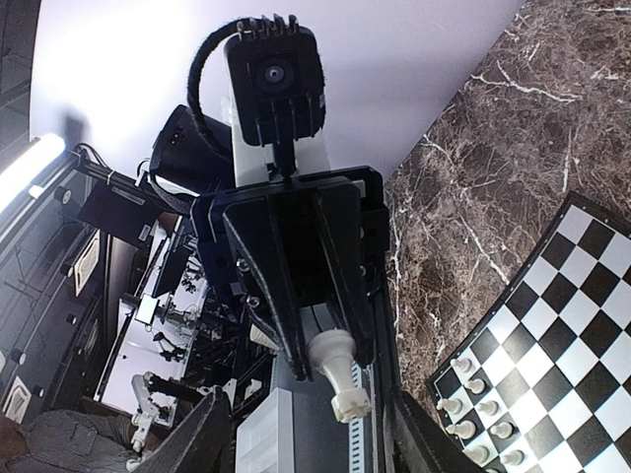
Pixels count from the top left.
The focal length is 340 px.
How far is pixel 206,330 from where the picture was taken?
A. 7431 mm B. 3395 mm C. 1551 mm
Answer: B
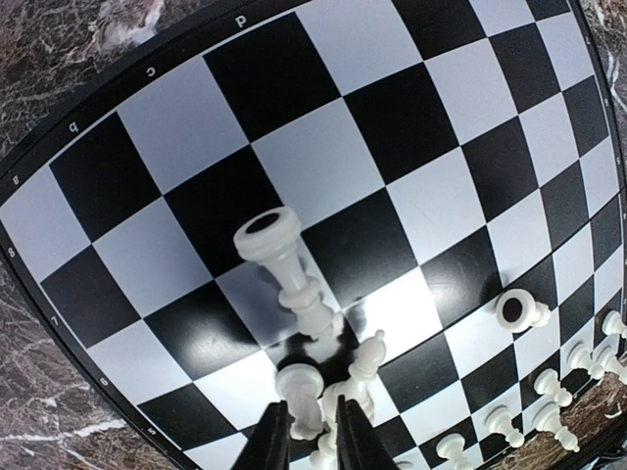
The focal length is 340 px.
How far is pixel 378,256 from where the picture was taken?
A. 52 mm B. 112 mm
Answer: B
